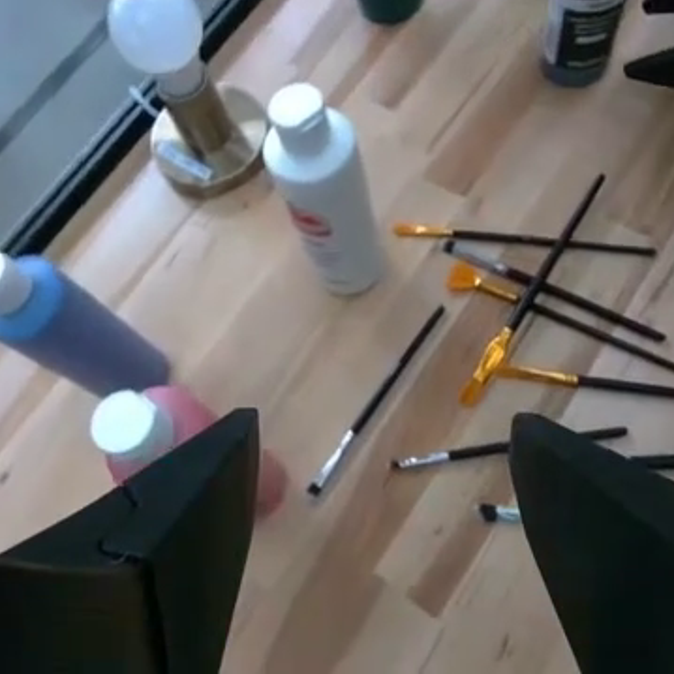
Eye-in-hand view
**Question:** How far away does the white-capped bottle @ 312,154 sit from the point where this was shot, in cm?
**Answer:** 30.5 cm.

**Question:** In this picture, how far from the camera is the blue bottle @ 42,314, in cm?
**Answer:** 31.0 cm.

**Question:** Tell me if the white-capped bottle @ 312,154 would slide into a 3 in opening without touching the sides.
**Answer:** Yes.

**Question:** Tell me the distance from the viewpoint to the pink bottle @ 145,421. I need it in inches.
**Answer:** 9.6 in.

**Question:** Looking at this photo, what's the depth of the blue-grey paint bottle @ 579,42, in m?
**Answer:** 0.417 m.

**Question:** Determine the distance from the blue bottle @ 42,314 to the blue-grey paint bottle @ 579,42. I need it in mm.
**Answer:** 389 mm.

